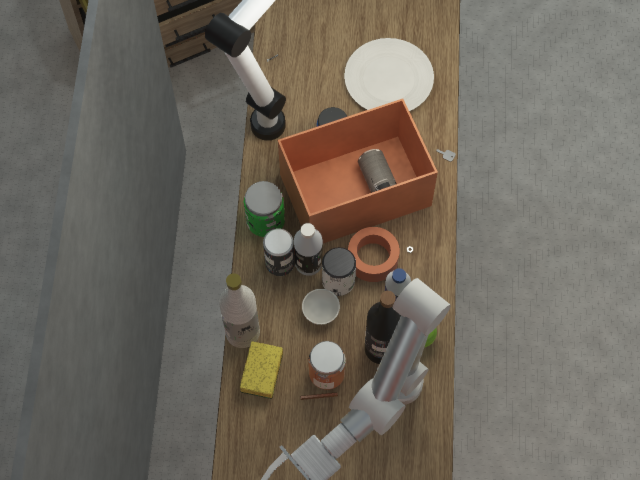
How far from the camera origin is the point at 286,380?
2694 mm

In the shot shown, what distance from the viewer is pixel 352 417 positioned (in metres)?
2.349

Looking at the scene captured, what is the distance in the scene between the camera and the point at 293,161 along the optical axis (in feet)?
9.358

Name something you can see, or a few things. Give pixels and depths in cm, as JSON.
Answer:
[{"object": "jar", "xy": [264, 208], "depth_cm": 272.9}]

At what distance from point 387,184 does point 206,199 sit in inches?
46.73

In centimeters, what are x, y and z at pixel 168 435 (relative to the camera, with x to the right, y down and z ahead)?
(-43.7, 56.5, 357.7)

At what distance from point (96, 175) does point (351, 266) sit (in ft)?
1.897

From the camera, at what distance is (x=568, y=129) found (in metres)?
3.984

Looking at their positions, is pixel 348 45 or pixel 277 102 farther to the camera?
pixel 348 45

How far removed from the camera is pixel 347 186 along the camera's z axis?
2.882 meters

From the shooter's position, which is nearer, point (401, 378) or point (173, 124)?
point (401, 378)

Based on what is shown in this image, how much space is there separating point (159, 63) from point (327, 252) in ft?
3.083

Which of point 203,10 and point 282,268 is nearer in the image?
point 282,268

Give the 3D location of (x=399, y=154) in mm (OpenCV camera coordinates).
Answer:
(187, -201, 2916)

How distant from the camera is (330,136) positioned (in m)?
2.810

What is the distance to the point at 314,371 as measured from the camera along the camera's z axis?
260.6 centimetres

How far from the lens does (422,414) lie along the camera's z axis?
104.78 inches

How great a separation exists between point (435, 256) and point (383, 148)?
298 mm
